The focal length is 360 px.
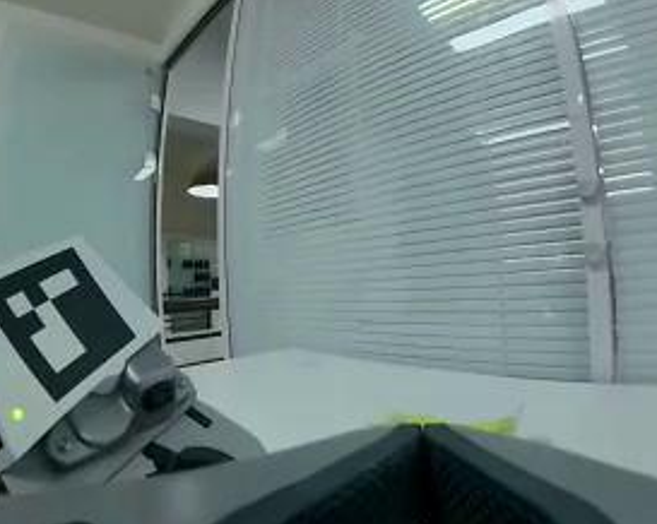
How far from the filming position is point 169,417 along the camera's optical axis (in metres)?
0.18

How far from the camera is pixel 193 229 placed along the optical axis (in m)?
3.44

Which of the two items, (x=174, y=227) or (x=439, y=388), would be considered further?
(x=174, y=227)

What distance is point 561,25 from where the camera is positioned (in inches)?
17.58

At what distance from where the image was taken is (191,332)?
2.98 m

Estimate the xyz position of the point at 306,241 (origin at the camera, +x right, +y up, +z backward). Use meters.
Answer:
(-0.057, 0.053, -0.957)

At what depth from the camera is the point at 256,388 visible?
651mm

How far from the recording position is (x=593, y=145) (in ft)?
1.39

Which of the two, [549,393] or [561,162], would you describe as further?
[561,162]

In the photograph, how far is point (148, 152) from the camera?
82.22 inches

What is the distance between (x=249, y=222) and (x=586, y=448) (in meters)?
1.08

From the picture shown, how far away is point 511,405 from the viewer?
409 mm

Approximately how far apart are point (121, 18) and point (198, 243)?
2034mm

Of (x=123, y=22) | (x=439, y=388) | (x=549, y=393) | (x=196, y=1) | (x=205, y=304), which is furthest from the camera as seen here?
(x=205, y=304)

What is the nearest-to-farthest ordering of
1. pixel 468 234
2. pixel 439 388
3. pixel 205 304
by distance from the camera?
pixel 439 388, pixel 468 234, pixel 205 304

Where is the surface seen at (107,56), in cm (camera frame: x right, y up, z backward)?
(-136.1, 117.7, -191.5)

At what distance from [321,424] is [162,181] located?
82.16 inches

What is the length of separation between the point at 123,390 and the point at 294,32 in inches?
46.33

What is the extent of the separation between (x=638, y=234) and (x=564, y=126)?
0.683 ft

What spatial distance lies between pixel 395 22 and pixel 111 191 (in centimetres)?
184.9

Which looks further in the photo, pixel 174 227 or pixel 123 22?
pixel 174 227

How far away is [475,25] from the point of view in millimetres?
587

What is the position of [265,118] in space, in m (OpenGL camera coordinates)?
(-0.208, 0.449, -1.127)
